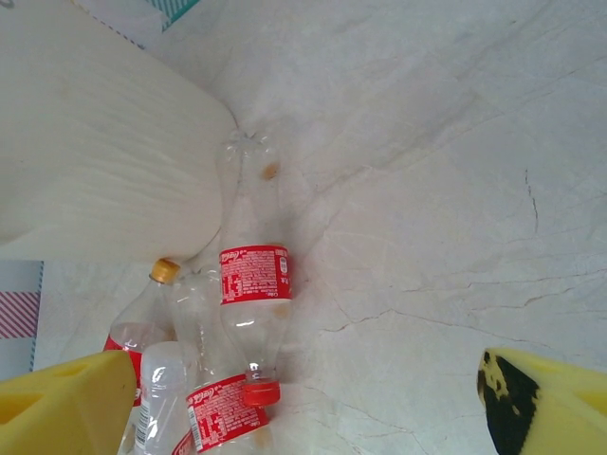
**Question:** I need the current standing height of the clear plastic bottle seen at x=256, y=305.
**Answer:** I'd say 6.1 centimeters.

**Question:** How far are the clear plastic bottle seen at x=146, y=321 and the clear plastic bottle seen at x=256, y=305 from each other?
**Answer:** Roughly 18.7 centimeters.

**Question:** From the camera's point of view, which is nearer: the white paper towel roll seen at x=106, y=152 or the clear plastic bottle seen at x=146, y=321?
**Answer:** It looks like the white paper towel roll is nearer.

